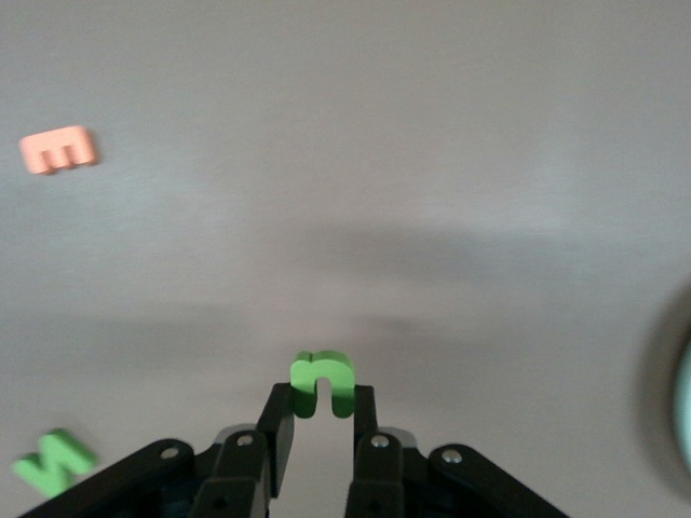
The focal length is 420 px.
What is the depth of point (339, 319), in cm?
25.8
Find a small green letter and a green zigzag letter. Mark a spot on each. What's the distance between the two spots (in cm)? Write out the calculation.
Small green letter: pixel (49, 469), depth: about 24.0 cm
Green zigzag letter: pixel (325, 364), depth: about 14.5 cm
Difference across the image: about 18.5 cm
Depth difference = 24.0 - 14.5 = 9.5 cm
Total distance = sqrt(difference across the image^2 + depth difference^2) = sqrt(18.5^2 + 9.5^2) = 20.8 cm
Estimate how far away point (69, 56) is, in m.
0.225
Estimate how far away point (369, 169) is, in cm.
25.1
